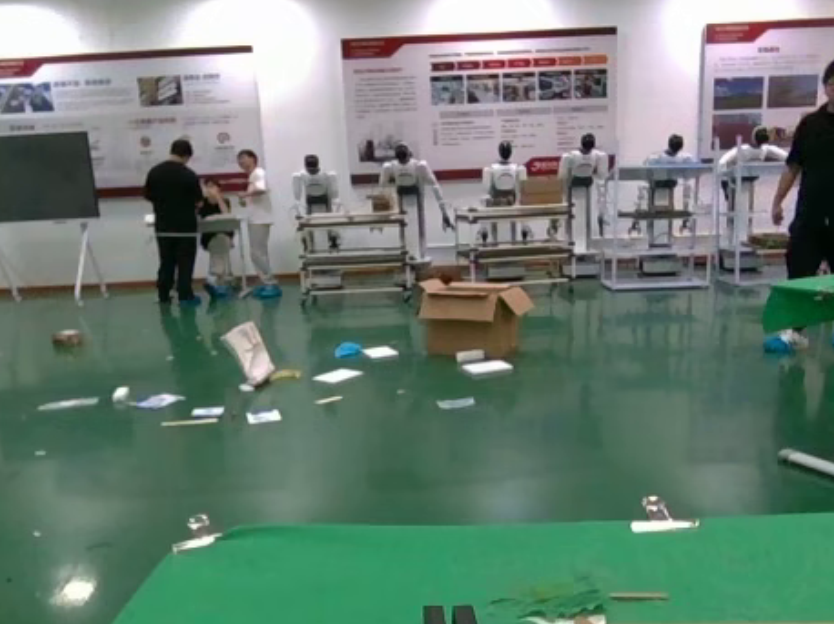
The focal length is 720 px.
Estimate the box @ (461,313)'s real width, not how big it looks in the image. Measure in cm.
39.2 cm
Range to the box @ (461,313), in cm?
415.3 cm
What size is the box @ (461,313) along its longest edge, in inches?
22.7 in
